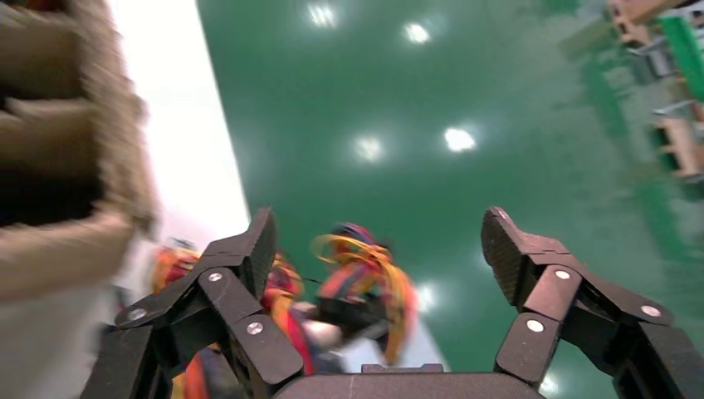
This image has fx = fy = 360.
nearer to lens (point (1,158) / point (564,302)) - point (564,302)
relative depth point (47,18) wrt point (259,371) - 17.0 centimetres
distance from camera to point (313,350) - 27.9 centimetres
